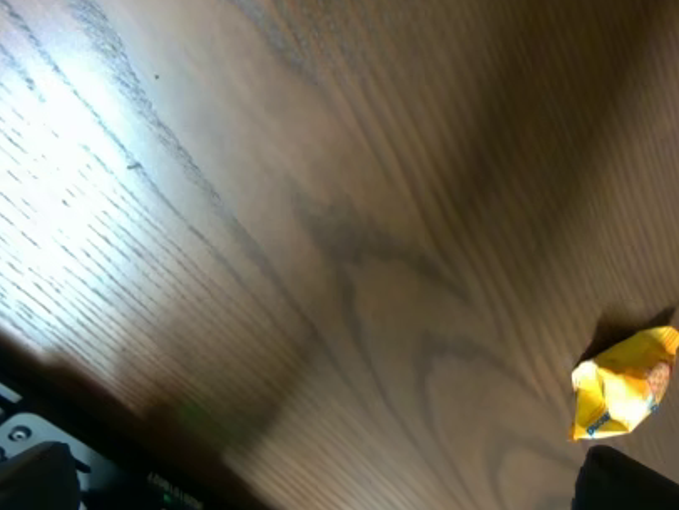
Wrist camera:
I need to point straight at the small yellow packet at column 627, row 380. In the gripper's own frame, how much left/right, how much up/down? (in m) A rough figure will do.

0.18 metres to the right; 0.12 metres down

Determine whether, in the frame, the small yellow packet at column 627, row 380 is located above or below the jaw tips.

above

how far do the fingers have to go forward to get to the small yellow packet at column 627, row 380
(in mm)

approximately 194 millimetres

